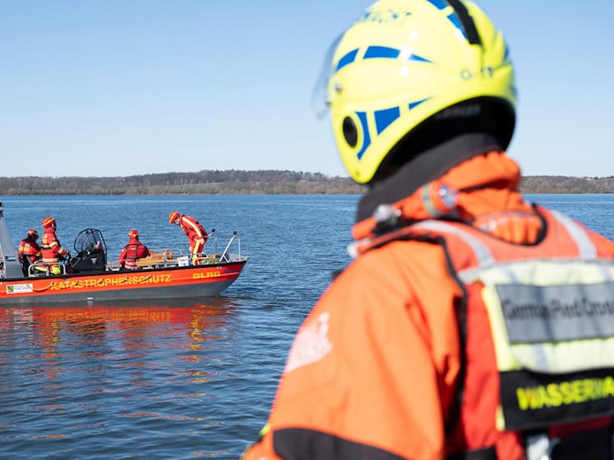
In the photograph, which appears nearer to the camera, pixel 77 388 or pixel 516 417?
pixel 516 417

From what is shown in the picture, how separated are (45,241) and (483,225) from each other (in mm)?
20902

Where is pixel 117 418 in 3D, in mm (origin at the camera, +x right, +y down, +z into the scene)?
(-3115, 3094, 12268)

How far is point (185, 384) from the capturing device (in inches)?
563

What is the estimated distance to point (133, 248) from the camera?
21907 mm

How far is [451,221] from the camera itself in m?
1.58

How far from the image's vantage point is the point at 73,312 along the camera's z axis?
70.0 ft

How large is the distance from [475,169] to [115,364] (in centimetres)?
1516

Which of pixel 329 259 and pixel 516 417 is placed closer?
pixel 516 417

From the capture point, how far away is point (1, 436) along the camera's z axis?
11.6m

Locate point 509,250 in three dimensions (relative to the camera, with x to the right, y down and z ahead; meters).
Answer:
(0.41, 0.04, 1.54)

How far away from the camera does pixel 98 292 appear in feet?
71.9

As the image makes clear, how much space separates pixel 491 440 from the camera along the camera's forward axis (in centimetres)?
147

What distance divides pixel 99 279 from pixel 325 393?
21.3 meters

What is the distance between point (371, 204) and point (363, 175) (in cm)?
19

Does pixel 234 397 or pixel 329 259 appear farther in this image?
pixel 329 259

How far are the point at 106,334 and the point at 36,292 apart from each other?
14.2 feet

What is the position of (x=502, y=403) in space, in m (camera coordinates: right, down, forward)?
(0.38, 0.34, 1.46)

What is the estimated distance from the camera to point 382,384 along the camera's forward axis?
4.41 feet

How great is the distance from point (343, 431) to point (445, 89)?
79 cm

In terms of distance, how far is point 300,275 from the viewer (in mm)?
30983

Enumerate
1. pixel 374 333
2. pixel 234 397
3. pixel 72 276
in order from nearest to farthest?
pixel 374 333, pixel 234 397, pixel 72 276

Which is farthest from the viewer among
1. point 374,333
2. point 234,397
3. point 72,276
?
point 72,276
